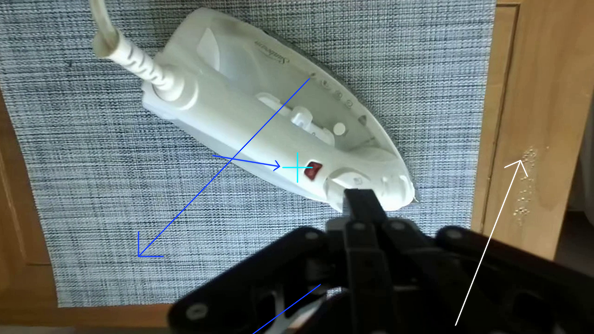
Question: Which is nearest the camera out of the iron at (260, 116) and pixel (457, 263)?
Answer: Pixel (457, 263), by the look of it.

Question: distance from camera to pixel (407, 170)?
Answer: Somewhere near 29.7cm.

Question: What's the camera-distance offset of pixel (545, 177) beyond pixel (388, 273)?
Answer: 22.8cm farther.

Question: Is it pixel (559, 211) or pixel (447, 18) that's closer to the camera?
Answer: Pretty sure it's pixel (447, 18).

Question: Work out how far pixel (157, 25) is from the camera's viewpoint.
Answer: Its depth is about 28.8cm.

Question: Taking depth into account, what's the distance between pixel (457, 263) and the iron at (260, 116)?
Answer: The distance is about 13.0cm.

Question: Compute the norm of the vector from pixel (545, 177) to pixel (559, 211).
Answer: approx 4.1cm

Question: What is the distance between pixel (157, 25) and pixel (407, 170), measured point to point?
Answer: Somewhere around 24.7cm.

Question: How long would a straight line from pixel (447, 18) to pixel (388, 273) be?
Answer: Approximately 26.2cm.

